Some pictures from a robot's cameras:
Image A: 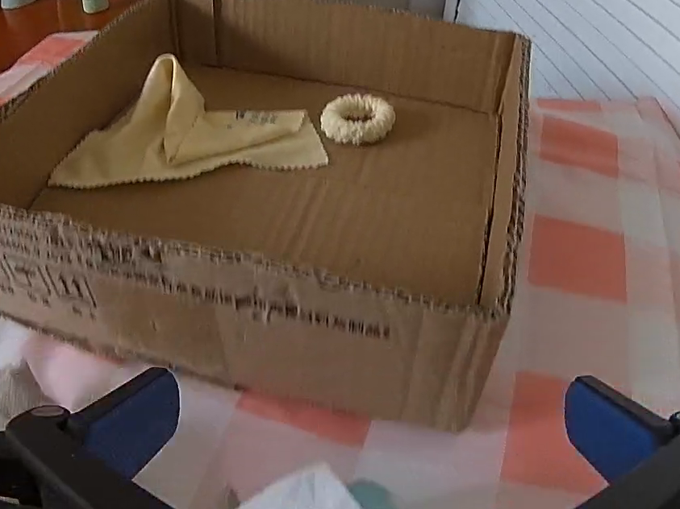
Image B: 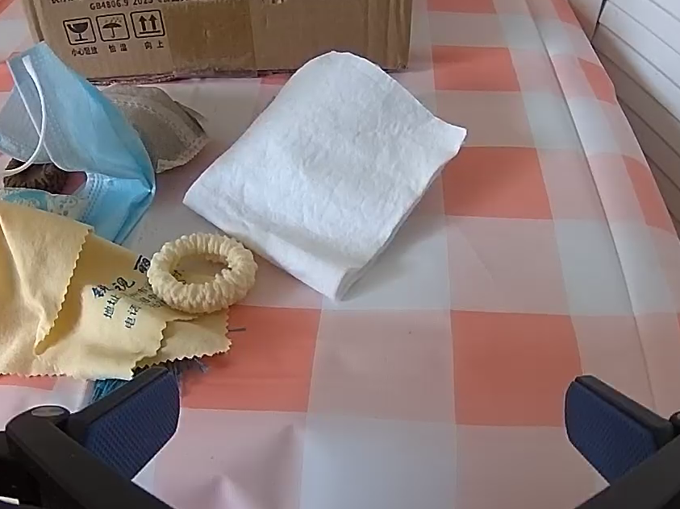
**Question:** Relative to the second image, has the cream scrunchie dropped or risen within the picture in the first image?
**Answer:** risen

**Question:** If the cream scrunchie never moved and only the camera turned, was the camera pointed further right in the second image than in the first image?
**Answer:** yes

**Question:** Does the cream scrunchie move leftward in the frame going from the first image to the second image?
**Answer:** yes

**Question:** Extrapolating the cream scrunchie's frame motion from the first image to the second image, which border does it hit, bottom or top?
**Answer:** bottom

